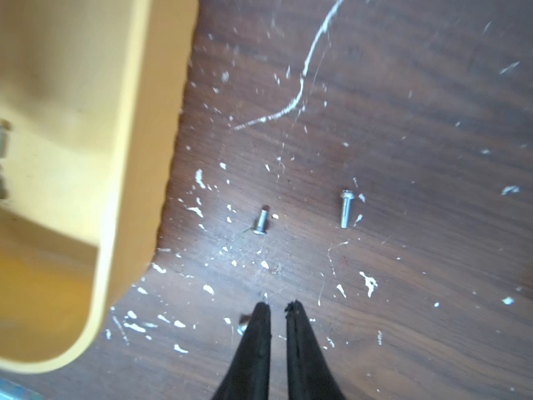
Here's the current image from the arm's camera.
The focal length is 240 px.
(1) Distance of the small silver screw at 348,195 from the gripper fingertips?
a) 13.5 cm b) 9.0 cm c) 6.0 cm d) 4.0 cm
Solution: b) 9.0 cm
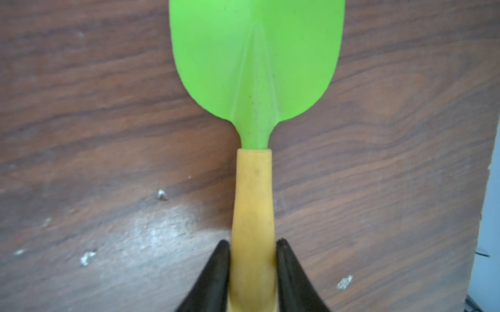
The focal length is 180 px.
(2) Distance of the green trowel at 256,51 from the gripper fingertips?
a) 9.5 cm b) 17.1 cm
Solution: a) 9.5 cm
